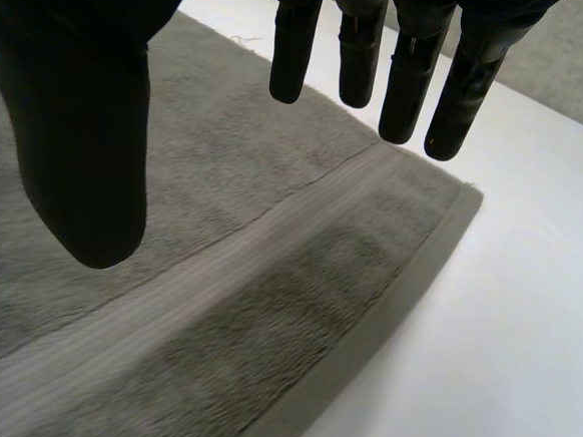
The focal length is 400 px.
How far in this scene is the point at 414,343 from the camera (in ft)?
0.725

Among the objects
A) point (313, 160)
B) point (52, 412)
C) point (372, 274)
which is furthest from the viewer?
point (313, 160)

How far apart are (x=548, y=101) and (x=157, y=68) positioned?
1.820 ft

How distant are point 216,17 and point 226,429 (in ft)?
1.592

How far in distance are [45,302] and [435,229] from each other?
254 millimetres

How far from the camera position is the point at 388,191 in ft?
1.035

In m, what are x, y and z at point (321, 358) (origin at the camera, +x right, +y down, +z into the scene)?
(0.015, 0.071, 0.200)

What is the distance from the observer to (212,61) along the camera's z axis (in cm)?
40.5

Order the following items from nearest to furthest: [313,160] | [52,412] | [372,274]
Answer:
[52,412], [372,274], [313,160]

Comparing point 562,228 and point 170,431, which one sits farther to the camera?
point 562,228

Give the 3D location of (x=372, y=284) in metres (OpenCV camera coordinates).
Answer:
(0.050, 0.040, 0.243)

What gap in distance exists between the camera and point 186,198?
0.839 ft

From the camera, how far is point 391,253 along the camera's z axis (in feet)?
0.874

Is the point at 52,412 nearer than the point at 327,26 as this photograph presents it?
Yes

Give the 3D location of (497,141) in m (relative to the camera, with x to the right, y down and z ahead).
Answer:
(0.232, -0.086, 0.445)

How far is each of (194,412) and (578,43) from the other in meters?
0.657

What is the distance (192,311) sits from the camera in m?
0.201

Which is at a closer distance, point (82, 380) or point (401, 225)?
point (82, 380)

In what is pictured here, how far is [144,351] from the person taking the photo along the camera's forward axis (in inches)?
7.15

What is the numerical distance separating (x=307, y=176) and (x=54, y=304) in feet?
0.612

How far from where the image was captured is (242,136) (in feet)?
1.058

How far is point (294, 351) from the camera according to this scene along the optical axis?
0.200 m

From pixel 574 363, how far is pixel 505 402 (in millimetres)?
68
